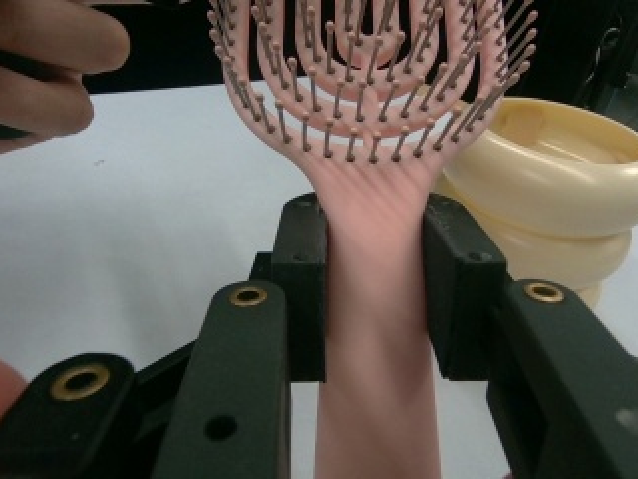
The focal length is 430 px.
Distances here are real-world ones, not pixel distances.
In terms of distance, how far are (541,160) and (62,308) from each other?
0.773ft

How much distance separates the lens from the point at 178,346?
0.684ft

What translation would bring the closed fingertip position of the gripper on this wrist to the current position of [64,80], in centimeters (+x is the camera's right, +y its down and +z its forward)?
(-9.6, -5.8, 3.1)

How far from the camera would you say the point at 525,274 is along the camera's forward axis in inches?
7.62

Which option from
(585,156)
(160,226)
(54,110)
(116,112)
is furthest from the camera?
(116,112)

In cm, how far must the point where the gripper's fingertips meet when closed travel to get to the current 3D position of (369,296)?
2.9

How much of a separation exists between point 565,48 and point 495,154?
1.335 m

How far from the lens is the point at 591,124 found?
220 mm

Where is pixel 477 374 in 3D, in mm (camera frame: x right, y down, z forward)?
(30, 26, 81)

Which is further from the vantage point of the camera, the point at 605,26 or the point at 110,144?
the point at 605,26

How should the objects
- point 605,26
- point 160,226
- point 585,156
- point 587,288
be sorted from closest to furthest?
1. point 587,288
2. point 585,156
3. point 160,226
4. point 605,26

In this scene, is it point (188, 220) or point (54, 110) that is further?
point (188, 220)

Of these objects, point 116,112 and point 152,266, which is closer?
point 152,266

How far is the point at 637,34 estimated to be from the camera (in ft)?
4.091

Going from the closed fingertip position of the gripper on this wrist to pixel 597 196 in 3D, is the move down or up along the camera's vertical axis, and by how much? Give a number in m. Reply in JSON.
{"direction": "up", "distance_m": 0.024}

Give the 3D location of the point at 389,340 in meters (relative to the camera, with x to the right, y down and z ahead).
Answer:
(0.014, 0.019, 0.082)

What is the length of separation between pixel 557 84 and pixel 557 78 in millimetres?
20

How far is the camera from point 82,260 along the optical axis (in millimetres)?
253

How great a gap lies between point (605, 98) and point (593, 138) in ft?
4.560

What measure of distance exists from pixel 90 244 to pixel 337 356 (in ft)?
0.741

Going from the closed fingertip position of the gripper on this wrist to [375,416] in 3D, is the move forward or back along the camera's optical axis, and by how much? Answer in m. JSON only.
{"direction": "back", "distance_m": 0.030}

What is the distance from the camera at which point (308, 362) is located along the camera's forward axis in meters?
0.079

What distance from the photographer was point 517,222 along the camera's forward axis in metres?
0.185

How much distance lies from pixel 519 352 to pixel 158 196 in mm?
290

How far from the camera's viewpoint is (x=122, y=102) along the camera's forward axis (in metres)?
0.447

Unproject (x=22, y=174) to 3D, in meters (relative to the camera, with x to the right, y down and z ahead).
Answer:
(-0.214, -0.047, 0.321)

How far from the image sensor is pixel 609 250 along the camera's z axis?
19.2 centimetres
